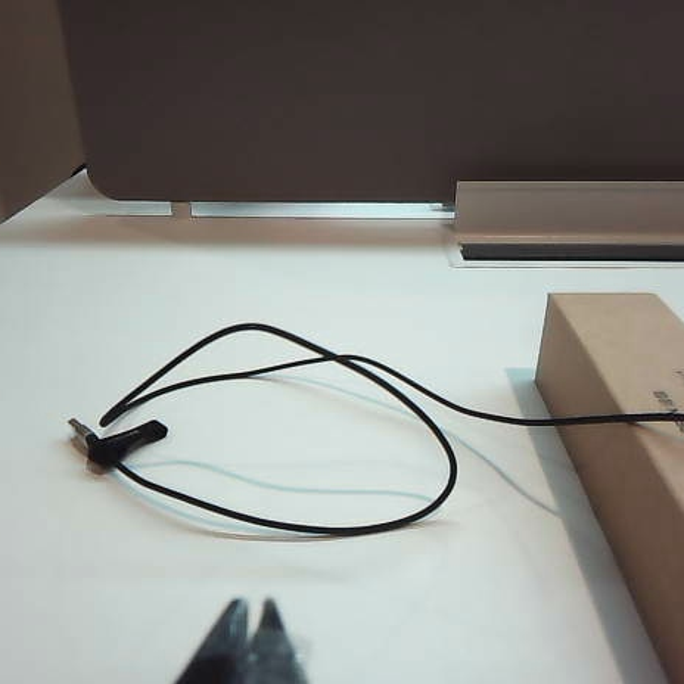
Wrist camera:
- Do we move right or left to line up with the cardboard box @ (675,444)?
= right
- How far should I advance the hand so its fingertips are level with the cardboard box @ (675,444), in meters?
= 0.167
